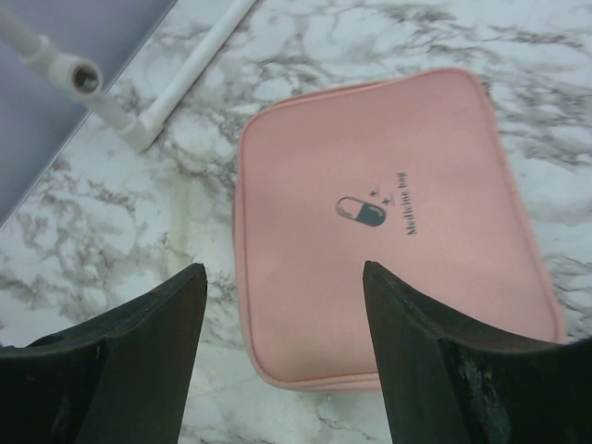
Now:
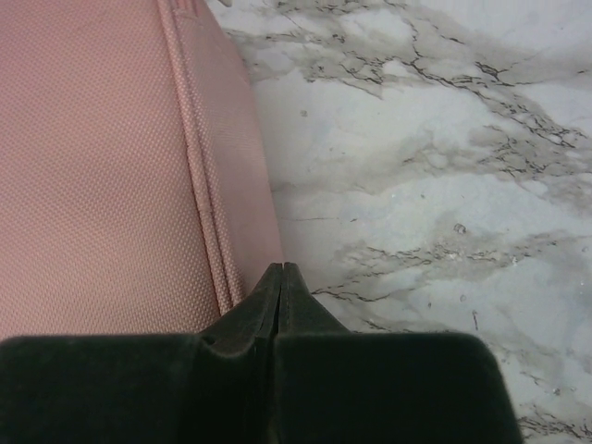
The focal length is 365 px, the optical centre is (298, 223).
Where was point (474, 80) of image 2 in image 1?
out of view
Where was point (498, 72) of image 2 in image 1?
out of view
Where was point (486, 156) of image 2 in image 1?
out of view
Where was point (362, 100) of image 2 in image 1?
[562, 172]
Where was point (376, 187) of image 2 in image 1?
[572, 222]
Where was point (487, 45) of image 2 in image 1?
out of view
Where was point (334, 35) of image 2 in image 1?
[544, 136]
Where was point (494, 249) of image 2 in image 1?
out of view
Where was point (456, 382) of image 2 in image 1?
on the gripper
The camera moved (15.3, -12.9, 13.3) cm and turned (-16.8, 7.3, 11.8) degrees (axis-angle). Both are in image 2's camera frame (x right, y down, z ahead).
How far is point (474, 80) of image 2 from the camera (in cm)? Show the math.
Match in image 1: out of view, so can't triangulate
Estimated depth ≈ 20.7 cm
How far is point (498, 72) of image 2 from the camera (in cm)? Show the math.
Match in image 1: out of view, so can't triangulate
Estimated depth ≈ 20.5 cm
